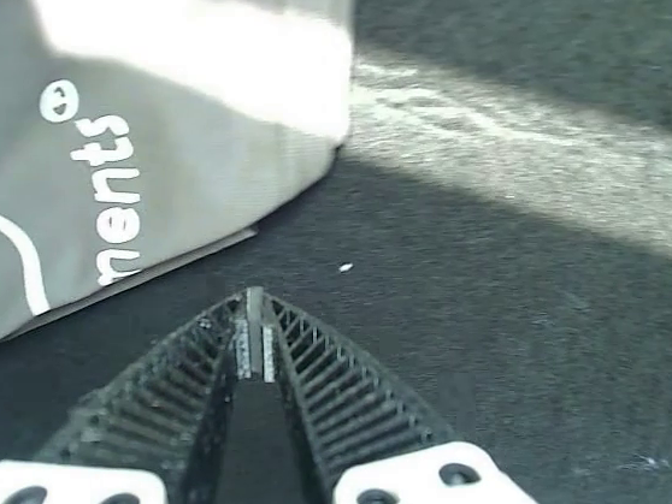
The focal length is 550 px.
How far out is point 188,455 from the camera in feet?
0.271

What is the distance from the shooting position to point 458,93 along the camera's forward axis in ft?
0.599

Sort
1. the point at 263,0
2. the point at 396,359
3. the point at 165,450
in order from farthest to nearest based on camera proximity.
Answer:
1. the point at 396,359
2. the point at 263,0
3. the point at 165,450

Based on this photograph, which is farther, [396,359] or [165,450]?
[396,359]

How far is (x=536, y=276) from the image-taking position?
0.214m

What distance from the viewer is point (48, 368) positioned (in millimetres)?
215

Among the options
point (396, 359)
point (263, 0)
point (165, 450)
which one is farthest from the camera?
point (396, 359)

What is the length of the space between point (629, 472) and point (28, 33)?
0.296m

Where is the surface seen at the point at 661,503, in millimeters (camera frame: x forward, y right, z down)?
(269, 153, 118)

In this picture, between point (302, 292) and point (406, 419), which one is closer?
point (406, 419)

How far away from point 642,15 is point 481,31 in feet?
0.171

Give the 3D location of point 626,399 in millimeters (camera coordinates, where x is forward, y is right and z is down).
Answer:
(242, 123, 62)

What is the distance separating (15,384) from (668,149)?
0.261 meters

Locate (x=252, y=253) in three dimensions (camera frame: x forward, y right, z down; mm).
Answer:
(201, -31, 0)

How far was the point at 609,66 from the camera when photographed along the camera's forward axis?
18.3 cm

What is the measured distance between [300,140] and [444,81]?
51mm

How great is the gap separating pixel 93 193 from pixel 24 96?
3.5 cm

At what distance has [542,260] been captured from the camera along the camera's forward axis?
0.693 ft

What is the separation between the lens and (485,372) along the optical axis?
0.229m

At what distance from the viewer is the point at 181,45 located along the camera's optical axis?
0.163m

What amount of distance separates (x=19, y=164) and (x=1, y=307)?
0.051 metres

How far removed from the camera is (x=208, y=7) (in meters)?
0.159
